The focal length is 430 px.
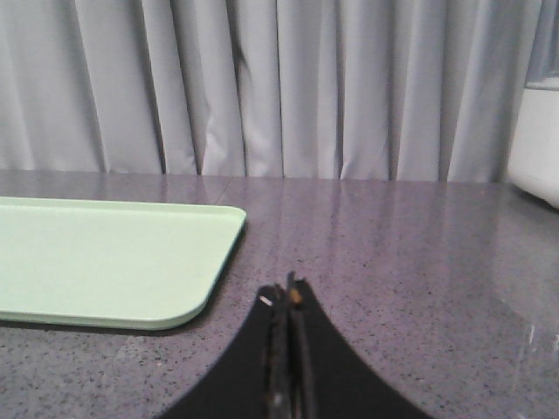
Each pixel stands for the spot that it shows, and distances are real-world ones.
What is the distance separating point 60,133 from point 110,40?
194mm

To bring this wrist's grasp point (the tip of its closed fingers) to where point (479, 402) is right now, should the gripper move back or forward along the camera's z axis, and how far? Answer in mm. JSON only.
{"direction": "forward", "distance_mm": 136}

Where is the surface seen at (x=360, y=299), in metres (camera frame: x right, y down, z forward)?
(0.070, 0.084, 0.361)

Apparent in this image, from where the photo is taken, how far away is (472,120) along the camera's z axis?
0.711 m

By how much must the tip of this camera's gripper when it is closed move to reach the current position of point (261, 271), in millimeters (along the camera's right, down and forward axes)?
(-17, 37, 290)

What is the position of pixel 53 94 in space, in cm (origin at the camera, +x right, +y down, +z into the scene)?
(-38.8, -18.2, 75.5)

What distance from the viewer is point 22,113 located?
0.766 m

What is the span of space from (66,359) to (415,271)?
0.302 metres

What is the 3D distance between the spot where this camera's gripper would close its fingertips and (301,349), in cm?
3.6

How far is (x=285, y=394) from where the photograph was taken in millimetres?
91

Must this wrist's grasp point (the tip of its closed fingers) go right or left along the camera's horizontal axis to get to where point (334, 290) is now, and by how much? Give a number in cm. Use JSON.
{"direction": "right", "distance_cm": 4.7}

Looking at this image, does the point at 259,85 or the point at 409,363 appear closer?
the point at 409,363

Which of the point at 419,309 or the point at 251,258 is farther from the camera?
the point at 251,258

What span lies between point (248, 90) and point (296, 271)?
0.425 metres

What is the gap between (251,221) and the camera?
53.6cm

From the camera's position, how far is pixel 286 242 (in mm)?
474

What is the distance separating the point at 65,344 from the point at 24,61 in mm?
620

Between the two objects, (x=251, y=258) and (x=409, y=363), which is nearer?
(x=409, y=363)

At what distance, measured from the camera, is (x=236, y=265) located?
1.370 feet

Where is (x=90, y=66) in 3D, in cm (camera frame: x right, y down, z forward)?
(-31.2, -22.2, 72.7)

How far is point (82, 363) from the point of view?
28.0cm

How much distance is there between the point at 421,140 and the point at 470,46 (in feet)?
0.521

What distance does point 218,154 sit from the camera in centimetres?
77.4

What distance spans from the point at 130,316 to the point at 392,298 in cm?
21.2

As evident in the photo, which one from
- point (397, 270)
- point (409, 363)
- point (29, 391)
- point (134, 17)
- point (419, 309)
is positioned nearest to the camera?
point (29, 391)

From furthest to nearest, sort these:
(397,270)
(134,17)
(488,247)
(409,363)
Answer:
(134,17) → (488,247) → (397,270) → (409,363)

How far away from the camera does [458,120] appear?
71.3 cm
